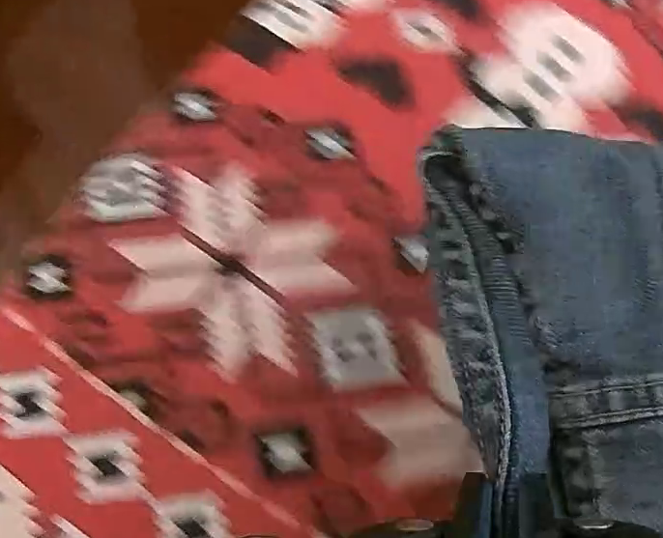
distance from camera to pixel [105, 115]:
94.0 centimeters
depth order pixel [146, 410] vs pixel [32, 57] - farther:
Pixel [32, 57]
deeper object, pixel [573, 534] vs pixel [316, 193]:
Pixel [316, 193]
